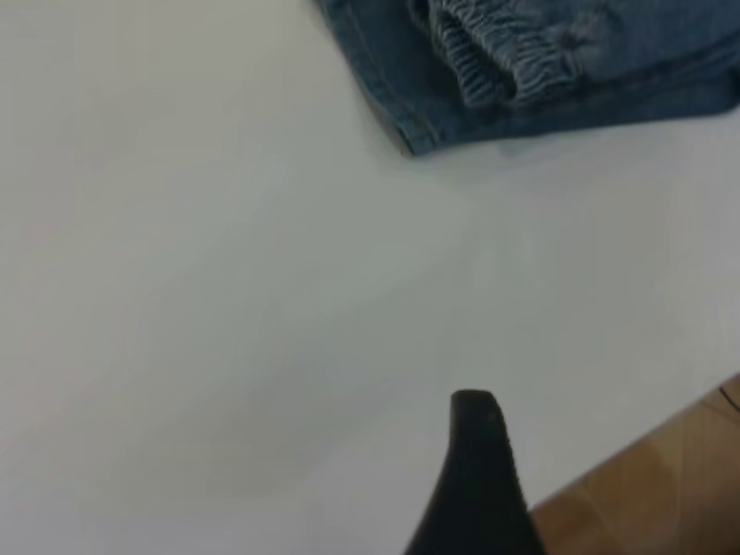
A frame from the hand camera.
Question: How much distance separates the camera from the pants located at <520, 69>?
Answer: 414 millimeters.

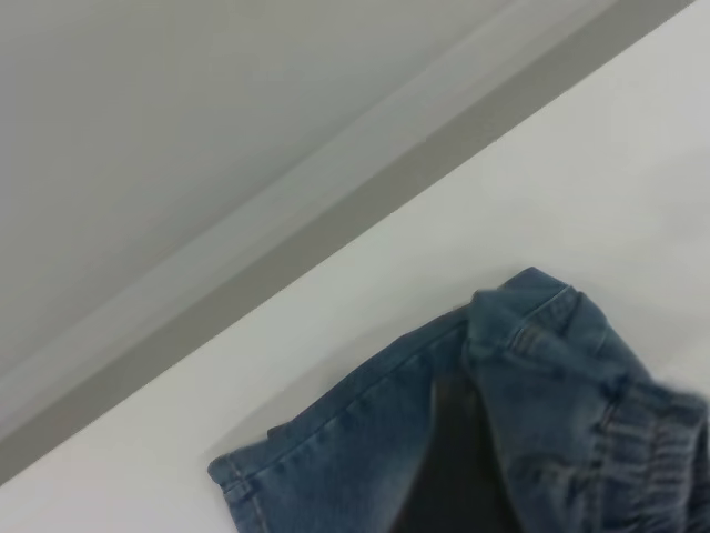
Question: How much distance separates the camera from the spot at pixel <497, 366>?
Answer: 454 millimeters.

